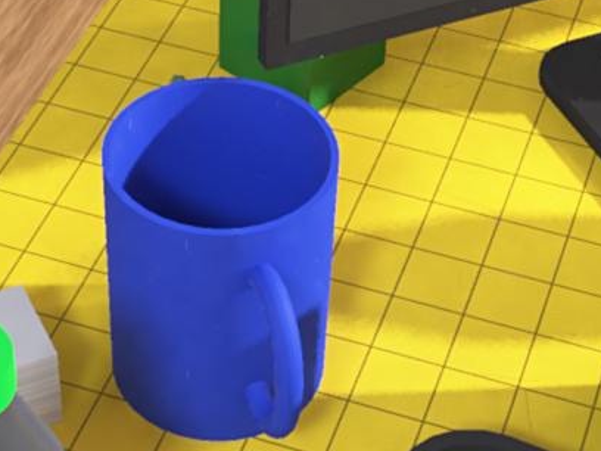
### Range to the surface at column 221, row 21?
33.1 inches, roughly.

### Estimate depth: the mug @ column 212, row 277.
Depth: 24.8 inches.

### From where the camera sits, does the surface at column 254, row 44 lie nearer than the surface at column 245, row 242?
No.

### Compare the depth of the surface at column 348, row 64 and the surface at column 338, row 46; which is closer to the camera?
The surface at column 338, row 46 is in front.

